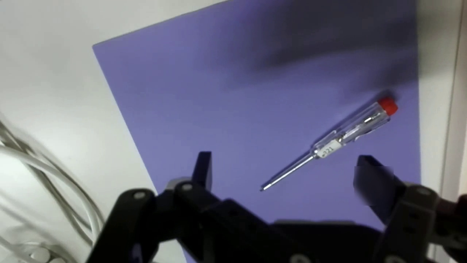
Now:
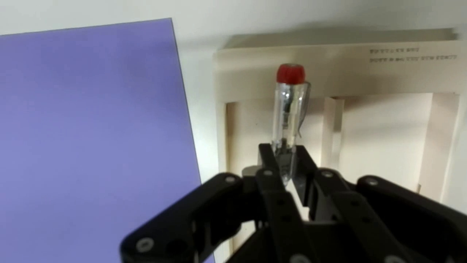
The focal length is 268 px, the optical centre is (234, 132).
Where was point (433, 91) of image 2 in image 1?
out of view
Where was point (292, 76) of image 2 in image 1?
moved
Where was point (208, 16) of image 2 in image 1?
out of view
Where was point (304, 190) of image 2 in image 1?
on the gripper
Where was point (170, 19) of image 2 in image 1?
out of view
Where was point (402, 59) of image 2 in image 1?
out of view
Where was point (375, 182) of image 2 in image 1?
on the gripper
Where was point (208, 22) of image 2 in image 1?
out of view
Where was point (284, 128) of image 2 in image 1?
moved
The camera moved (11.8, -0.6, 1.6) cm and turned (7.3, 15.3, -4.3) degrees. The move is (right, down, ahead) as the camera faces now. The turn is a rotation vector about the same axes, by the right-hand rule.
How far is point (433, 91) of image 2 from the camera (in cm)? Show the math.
Same point in image 1: out of view, so can't triangulate
Depth by eye ~ 19.8 cm
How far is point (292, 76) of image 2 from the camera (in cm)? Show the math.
Same point in image 1: it moved, so can't triangulate
Depth by eye ~ 14.6 cm
